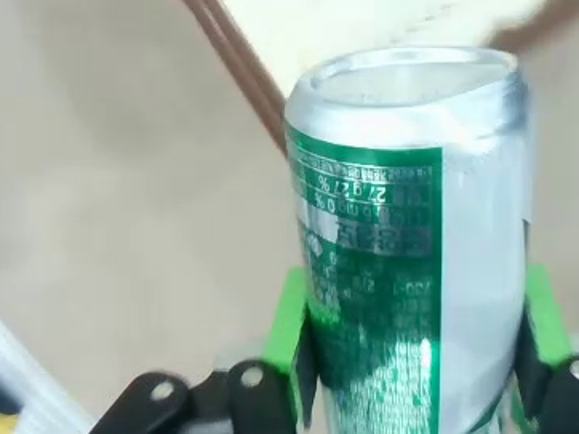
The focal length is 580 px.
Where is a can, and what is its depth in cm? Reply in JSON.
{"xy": [408, 140], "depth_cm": 9.6}
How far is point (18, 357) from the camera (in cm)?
59.6
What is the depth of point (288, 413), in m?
0.091
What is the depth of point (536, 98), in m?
0.450
